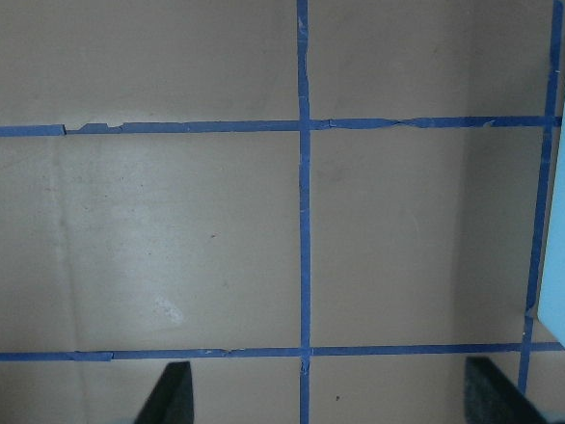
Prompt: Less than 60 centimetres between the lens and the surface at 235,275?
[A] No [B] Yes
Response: B

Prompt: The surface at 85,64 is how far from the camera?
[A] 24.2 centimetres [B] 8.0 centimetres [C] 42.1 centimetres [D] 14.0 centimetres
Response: C

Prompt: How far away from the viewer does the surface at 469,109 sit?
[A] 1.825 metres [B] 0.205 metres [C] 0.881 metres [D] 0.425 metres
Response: D

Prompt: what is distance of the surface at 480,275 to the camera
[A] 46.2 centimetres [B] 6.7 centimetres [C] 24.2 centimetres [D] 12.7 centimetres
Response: A

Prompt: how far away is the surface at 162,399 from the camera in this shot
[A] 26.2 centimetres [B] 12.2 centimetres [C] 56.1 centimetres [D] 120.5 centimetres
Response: B

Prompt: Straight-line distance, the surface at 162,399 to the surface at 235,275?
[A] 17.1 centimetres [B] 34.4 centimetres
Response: B

